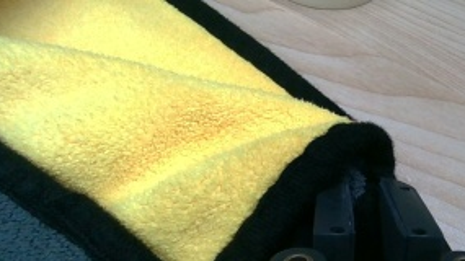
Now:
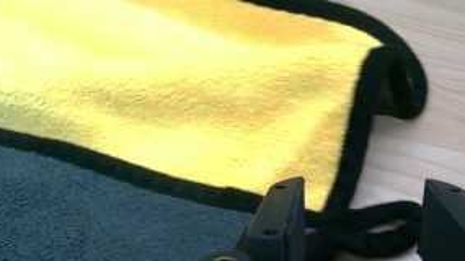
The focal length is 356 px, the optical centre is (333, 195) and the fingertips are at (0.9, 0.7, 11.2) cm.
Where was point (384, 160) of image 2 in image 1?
[443, 165]
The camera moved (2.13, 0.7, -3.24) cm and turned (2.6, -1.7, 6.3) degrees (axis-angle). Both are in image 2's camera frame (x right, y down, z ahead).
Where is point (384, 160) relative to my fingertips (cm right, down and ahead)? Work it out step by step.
Match in image 1: (443, 165)
Lens distortion: small
Without the rotation = (443, 165) rotated by (-2.6, 1.7, -6.3) degrees = (451, 168)
Parallax in x = 451 - 384 = 67 px
Pixels from centre = 451 - 333 = 118 px
Depth = (focal length × move right - pixels from centre × move ahead) / parallax = (356 × 2.13 - 118 × (-3.24)) / 67 = (758.28 - (-382.32)) / 67 = 1140.6 / 67 = 17.0 cm
Right of the camera = (x - centre x) × depth / focal length = (384 - 333) × 17.0 / 356 = 2.4 cm
Down from the camera = (y - centre y) × depth / focal length = (160 - 195) × 17.0 / 356 = -1.7 cm
From the fingertips = (right, down, depth) - fingertips = (2.4, -1.7, 17.0) - (0.9, 0.7, 11.2) = (1.5, -2.4, 5.8) cm
If I closed now, would that point be between the fingertips? no
